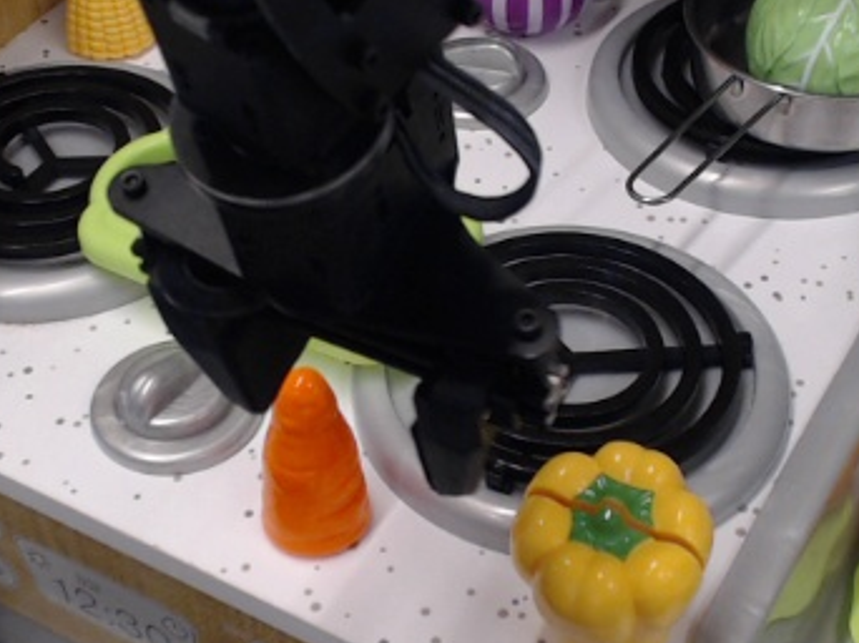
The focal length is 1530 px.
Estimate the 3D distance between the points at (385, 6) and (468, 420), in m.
0.095
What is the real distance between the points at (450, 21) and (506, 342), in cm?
6.4
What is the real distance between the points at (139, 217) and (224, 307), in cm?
2.7
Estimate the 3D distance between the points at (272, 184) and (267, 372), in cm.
11.3
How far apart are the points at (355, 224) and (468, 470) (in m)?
0.070
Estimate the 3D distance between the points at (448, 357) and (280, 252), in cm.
4.2
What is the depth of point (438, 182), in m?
0.308
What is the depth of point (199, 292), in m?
0.322
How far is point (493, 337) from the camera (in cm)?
28.9
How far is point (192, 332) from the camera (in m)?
0.331
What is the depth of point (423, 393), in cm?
30.5
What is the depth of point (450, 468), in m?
0.327
